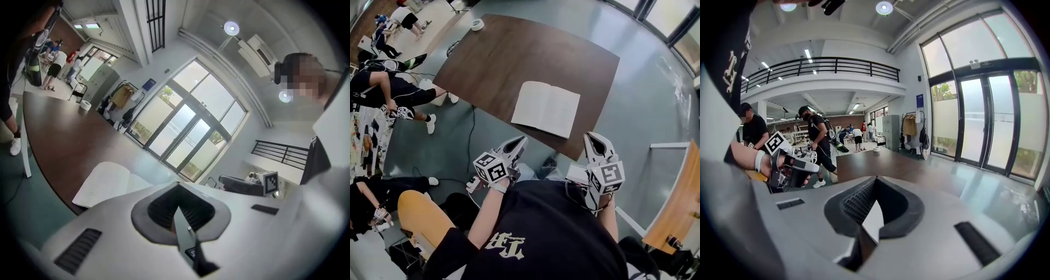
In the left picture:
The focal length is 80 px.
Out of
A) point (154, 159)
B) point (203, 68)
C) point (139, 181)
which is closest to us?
point (139, 181)

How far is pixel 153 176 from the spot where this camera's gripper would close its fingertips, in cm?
58.8

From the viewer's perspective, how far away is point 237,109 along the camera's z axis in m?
3.220

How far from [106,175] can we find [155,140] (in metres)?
2.714

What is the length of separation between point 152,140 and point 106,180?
2.722 m

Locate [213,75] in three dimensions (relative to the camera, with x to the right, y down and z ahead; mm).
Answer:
(1637, -2942, 2937)

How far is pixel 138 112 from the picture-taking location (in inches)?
105.35

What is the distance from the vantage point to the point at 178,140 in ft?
10.092

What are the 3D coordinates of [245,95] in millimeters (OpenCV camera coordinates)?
(3178, -2059, 2837)

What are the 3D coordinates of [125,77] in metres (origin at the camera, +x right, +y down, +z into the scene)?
(-1.859, -2.307, 2.301)

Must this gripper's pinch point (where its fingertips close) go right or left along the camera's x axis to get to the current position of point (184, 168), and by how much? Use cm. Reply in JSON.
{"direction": "right", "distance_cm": 34.8}

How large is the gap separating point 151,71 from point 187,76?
1432 mm

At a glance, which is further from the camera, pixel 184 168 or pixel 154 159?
pixel 184 168

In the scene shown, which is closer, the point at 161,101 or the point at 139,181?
the point at 139,181

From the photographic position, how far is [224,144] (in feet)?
10.804

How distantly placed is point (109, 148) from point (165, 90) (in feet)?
10.121

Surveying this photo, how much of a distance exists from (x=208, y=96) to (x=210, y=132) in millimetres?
1497

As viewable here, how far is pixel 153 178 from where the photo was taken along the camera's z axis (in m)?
0.595

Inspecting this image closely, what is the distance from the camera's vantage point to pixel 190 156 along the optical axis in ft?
10.498

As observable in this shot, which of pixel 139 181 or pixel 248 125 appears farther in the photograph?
pixel 248 125

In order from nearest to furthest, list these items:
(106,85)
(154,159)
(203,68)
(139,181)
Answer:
(139,181)
(154,159)
(106,85)
(203,68)

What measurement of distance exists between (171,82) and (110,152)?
328.7 cm

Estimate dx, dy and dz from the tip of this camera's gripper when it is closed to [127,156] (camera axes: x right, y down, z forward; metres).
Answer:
(-0.388, 0.069, 0.468)

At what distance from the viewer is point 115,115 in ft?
7.898

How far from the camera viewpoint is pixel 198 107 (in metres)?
3.007

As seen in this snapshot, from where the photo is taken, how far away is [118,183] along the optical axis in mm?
316

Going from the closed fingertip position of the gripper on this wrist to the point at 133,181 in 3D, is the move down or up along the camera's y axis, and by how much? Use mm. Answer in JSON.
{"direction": "down", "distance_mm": 157}
